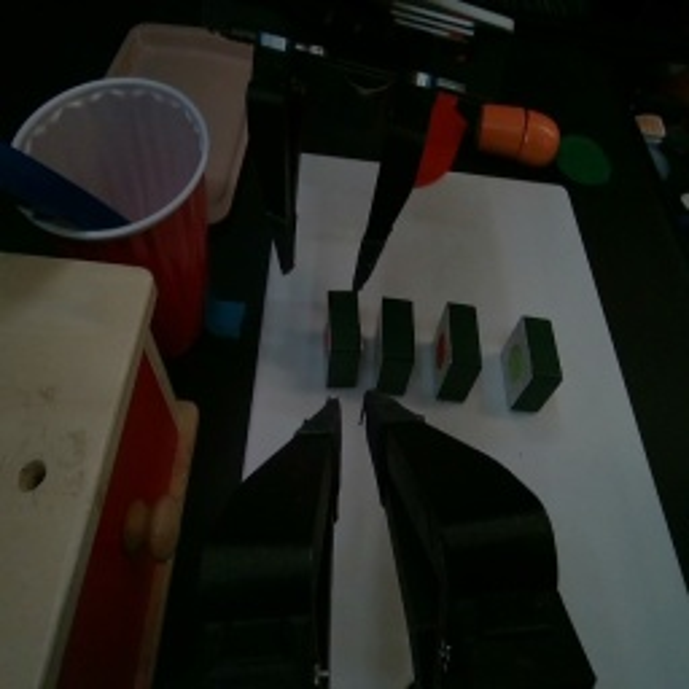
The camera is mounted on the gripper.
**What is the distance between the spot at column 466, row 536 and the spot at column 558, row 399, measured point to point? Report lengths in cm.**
roughly 24.7 cm

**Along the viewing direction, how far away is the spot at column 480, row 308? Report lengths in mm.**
It's about 313 mm away.

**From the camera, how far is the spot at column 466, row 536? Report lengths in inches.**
Depth: 2.8 in.

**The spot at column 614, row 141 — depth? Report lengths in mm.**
Estimated at 413 mm.

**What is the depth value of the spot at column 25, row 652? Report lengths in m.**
Approximately 0.121 m.

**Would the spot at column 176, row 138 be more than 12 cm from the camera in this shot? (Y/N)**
Y

